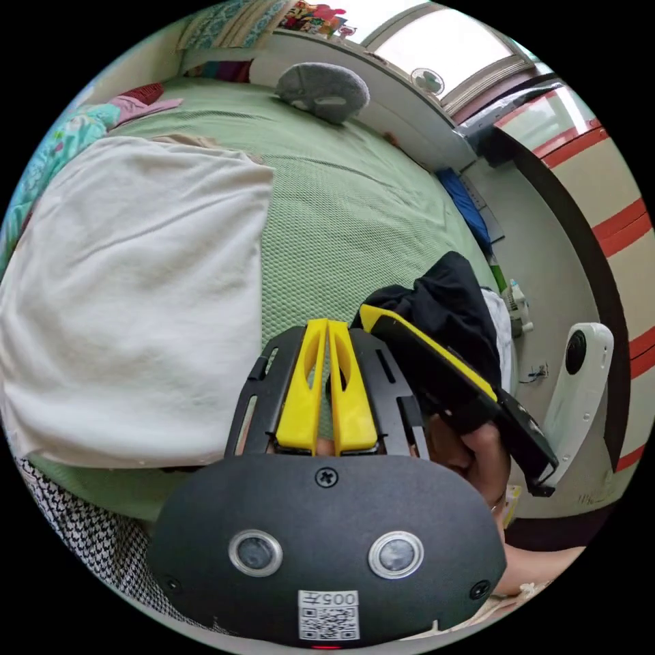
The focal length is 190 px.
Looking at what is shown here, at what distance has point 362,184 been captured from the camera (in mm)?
434

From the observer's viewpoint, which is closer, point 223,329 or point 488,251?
point 223,329

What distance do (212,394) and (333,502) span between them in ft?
0.34

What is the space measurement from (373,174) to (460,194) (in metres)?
1.05

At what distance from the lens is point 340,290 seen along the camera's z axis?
0.29 meters

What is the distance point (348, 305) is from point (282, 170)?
1.015 ft

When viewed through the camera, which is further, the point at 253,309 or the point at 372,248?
the point at 372,248

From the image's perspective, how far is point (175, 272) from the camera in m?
0.11

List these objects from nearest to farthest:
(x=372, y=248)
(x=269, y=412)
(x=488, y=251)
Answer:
(x=269, y=412)
(x=372, y=248)
(x=488, y=251)

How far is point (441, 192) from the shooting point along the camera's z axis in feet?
3.01

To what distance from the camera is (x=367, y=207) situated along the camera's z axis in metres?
0.40

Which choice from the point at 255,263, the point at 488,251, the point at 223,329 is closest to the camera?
the point at 223,329

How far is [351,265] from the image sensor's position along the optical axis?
32.1 cm

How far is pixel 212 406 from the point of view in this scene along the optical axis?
0.350ft

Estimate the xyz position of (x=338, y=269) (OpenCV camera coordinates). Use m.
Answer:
(0.014, -0.103, 0.303)

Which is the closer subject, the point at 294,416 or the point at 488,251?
the point at 294,416

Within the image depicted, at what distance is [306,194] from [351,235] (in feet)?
0.40

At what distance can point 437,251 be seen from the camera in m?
0.51

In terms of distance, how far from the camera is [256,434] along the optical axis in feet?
0.20

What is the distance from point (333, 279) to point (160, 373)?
0.841ft

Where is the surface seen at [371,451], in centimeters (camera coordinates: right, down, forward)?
(1.5, 4.4, 6.3)

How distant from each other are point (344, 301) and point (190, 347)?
0.741ft

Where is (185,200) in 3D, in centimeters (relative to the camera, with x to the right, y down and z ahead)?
(-13.0, -11.9, 11.8)
